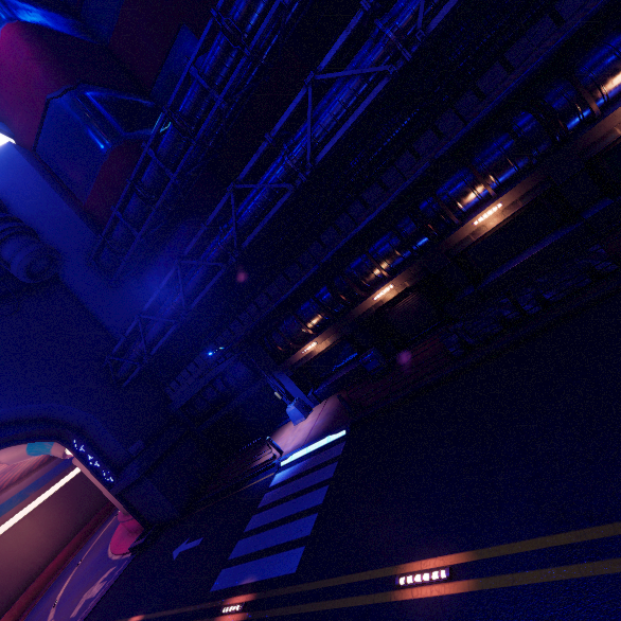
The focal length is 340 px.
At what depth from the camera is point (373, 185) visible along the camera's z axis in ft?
44.7

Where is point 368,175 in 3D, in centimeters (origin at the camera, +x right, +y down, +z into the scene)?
(232, -544, 1365)

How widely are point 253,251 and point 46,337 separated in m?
15.8

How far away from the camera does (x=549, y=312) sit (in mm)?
9958

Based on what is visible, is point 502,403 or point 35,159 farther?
point 35,159

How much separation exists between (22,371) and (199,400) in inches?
402

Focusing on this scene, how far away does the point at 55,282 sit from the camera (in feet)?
79.5

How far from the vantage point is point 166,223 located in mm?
22886

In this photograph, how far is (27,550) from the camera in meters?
39.7

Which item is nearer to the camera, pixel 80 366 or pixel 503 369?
pixel 503 369

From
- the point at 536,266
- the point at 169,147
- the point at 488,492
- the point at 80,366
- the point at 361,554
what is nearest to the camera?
the point at 488,492

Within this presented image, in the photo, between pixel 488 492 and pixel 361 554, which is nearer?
pixel 488 492

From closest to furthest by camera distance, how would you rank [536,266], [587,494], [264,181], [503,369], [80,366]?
[587,494], [503,369], [536,266], [264,181], [80,366]

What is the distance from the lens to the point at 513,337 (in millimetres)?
10240

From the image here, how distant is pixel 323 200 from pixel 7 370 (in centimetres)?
2032

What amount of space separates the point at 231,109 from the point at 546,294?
16713mm

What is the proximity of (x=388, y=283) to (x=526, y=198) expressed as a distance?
5.79 m

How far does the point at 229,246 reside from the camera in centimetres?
1556

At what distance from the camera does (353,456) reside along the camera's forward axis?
11825 mm

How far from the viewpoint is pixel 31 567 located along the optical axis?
1522 inches

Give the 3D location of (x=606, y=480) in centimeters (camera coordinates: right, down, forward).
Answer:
(468, 269, 535)

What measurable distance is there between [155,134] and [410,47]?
14118mm

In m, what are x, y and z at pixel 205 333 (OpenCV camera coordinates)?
(-6.33, 1.36, 20.34)
